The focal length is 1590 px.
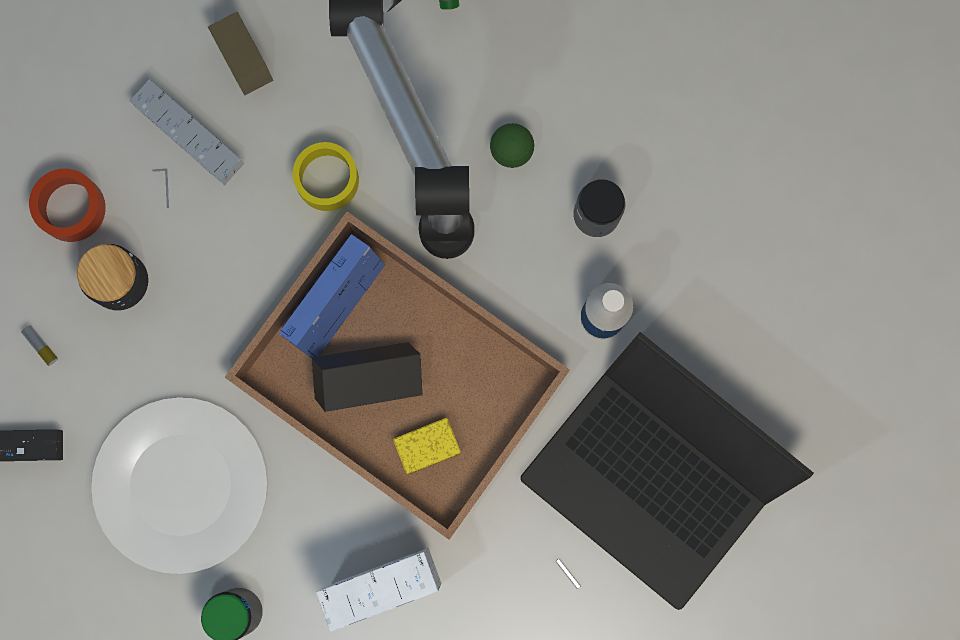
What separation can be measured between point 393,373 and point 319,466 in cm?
19.2

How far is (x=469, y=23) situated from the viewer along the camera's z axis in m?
2.44

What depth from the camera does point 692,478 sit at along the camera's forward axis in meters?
2.35

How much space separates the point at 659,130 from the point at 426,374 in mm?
514

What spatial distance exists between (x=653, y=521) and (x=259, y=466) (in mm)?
586

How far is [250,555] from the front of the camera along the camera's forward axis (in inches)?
92.28

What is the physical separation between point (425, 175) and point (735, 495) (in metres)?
0.70

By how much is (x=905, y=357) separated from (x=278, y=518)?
3.165 ft

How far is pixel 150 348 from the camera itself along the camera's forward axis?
2.38 metres

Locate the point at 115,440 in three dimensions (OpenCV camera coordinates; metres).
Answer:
(-0.538, 0.178, 2.350)

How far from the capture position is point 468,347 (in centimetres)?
237.9

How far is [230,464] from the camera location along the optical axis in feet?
7.72

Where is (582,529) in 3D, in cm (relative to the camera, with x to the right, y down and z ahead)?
(15.1, 30.8, 233.9)

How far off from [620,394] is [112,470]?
75.9cm

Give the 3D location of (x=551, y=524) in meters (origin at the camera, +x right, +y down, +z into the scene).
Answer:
(0.106, 0.302, 2.351)

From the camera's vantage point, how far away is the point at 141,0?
2443 mm

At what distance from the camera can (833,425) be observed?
2370mm

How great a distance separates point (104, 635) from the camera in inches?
91.70
